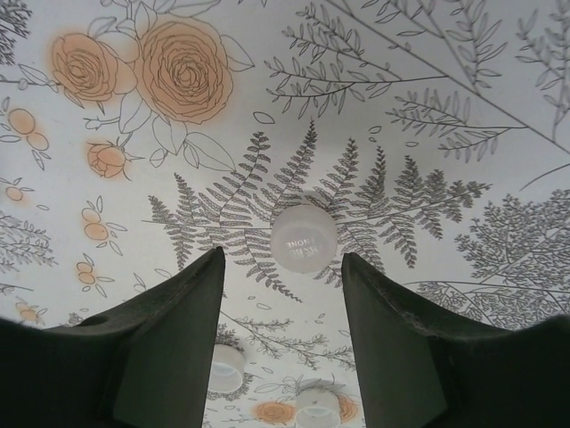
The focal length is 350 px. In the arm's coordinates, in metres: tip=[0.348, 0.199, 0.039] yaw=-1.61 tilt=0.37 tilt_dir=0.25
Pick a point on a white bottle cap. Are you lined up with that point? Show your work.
White bottle cap: pixel (304, 232)
Going straight down, the gripper lands at: (287, 233)
Offset right in the picture ~ 0.008 m
Offset up in the picture ~ 0.001 m
Picture right, in the arm's axes = (cos(yaw), sin(yaw)) = (cos(-1.61), sin(-1.61)) = (-0.039, -0.999)
Picture up, in the arm's axes = (-sin(yaw), cos(yaw)) = (0.999, -0.039)
Move = offset right * picture right + offset up * picture up = 0.008 * (-0.039, -0.999) + 0.001 * (0.999, -0.039) = (0.001, -0.008) m
Goal = tip + move = (0.348, 0.199) + (0.001, -0.008) = (0.349, 0.191) m
Length of the move = sqrt(0.001**2 + (-0.008)**2) = 0.008 m
Lined up (within 0.02 m)? 0.008 < 0.02, so yes
